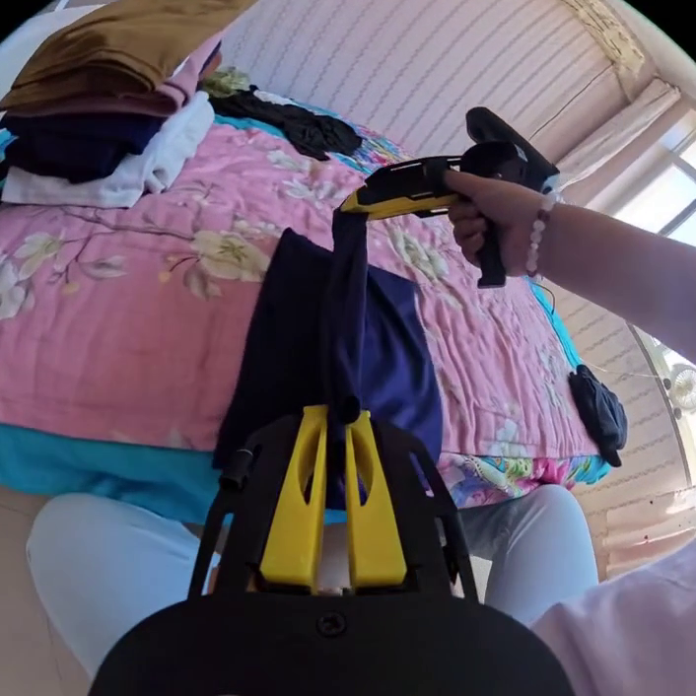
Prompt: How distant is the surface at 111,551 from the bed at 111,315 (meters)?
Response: ~0.201 meters

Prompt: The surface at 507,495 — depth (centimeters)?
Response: ~38.8 centimeters

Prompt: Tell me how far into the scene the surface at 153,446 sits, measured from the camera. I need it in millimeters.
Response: ~174 millimeters

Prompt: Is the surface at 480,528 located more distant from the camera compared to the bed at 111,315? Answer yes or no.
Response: yes

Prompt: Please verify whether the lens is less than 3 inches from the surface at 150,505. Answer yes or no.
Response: no

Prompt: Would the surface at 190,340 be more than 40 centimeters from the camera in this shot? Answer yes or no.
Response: no

